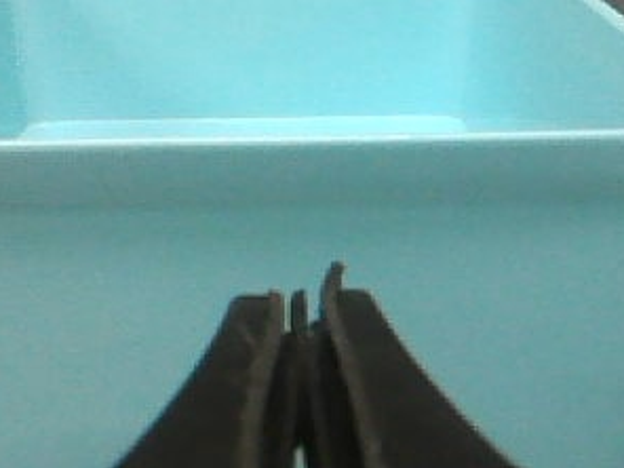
viewer distance to point (x=424, y=43) - 50.0 cm.
point (x=203, y=418)-to-point (x=315, y=256) depth gap - 12.3 cm.
extra camera distance point (x=296, y=66) compared to point (x=302, y=353) - 38.4 cm.
point (x=154, y=466) range from camera - 7.9 cm.
point (x=119, y=380) distance from viewpoint - 22.5 cm.
dist point (x=424, y=43) to point (x=154, y=466) - 44.0 cm.
